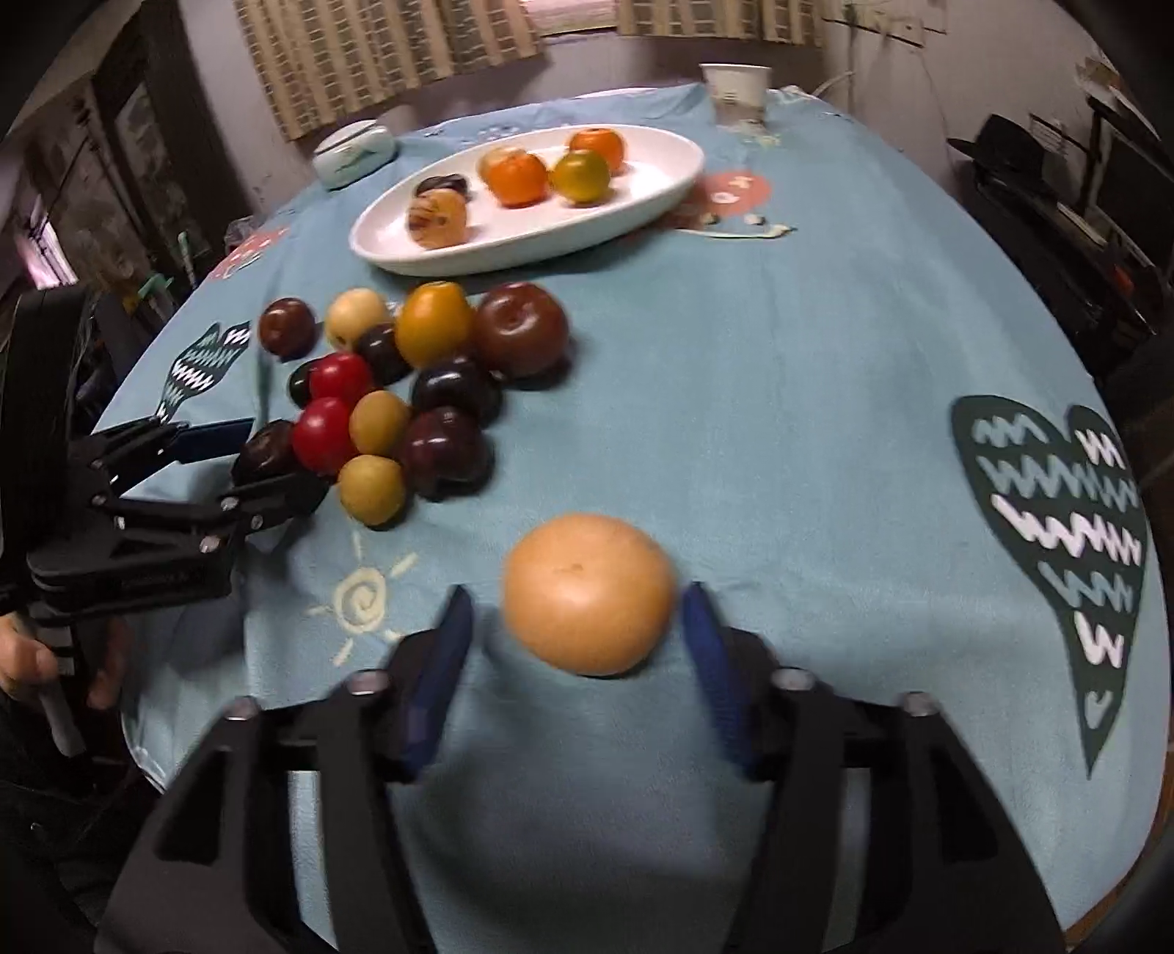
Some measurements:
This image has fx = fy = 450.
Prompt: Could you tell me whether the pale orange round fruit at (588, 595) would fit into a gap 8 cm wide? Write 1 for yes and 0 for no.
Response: 1

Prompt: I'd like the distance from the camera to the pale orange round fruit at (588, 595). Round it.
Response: 10 cm.

